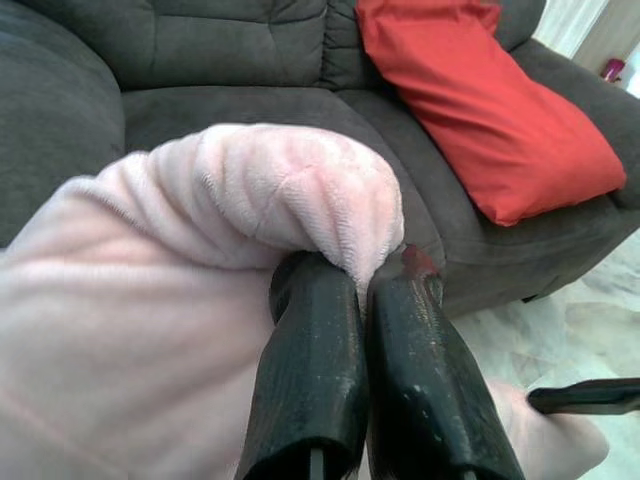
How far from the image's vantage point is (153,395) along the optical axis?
10.4 cm

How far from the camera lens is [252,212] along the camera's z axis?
0.09 m

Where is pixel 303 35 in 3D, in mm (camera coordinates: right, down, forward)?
(-50, -442, 893)

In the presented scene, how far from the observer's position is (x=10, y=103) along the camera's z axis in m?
0.44

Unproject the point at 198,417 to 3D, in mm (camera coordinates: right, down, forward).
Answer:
(-33, 47, 103)

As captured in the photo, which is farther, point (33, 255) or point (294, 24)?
point (294, 24)

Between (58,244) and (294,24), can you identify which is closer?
(58,244)

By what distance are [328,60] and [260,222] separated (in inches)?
37.75

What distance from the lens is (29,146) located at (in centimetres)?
41.0

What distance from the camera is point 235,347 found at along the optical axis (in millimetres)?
106

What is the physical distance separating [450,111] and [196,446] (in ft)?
2.66

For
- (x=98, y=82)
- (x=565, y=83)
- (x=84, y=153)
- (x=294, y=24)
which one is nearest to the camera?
(x=84, y=153)

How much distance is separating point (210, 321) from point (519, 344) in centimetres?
118.8

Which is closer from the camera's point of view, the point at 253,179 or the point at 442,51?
the point at 253,179

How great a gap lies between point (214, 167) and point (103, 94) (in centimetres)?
66.2

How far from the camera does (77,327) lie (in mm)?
104

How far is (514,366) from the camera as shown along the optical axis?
1053 millimetres

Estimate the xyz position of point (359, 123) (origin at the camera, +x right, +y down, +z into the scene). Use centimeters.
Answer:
(6.9, -23.0, 83.3)

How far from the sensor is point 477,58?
90.3 centimetres

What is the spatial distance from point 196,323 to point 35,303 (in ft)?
0.14

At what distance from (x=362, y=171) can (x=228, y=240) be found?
0.04m

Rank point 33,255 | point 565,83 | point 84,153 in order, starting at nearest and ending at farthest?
point 33,255
point 84,153
point 565,83

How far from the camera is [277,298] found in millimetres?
84
